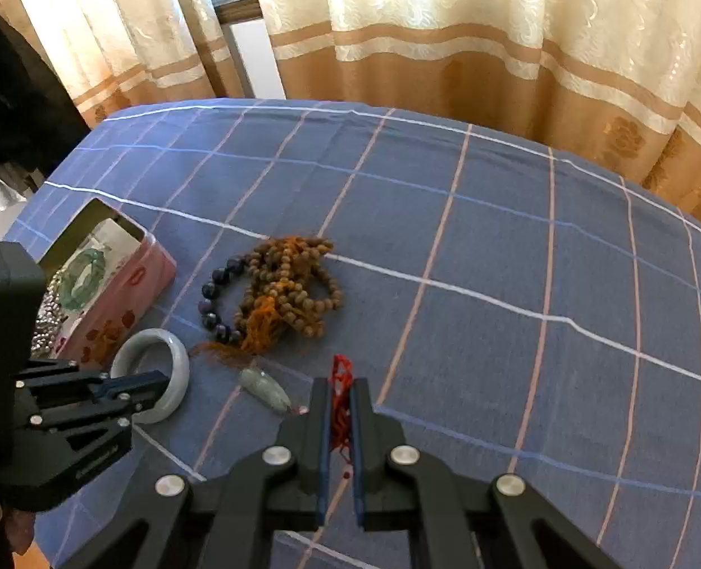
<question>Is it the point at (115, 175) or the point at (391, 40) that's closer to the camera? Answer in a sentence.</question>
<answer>Of the two, the point at (115, 175) and the point at (391, 40), the one nearest the camera is the point at (115, 175).</answer>
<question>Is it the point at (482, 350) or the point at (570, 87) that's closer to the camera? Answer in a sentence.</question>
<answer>Of the two, the point at (482, 350) and the point at (570, 87), the one nearest the camera is the point at (482, 350).</answer>
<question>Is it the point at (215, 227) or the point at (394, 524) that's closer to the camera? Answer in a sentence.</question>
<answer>Of the two, the point at (215, 227) and the point at (394, 524), the one nearest the camera is the point at (394, 524).</answer>
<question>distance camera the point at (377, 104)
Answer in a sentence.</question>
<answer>Seen from the camera, the point at (377, 104) lies at a depth of 654mm.</answer>
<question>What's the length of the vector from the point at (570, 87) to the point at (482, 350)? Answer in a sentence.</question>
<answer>The distance from the point at (570, 87) to the point at (482, 350) is 566mm.</answer>
